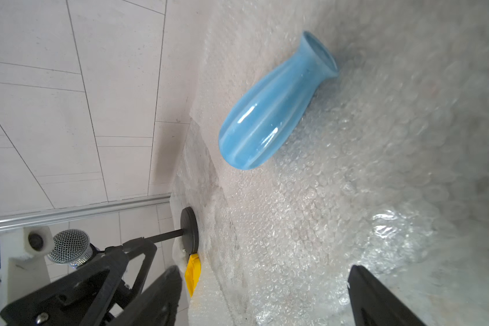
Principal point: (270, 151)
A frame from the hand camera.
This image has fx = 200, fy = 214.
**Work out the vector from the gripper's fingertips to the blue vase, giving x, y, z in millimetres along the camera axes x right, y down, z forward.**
(7, -90, 53)

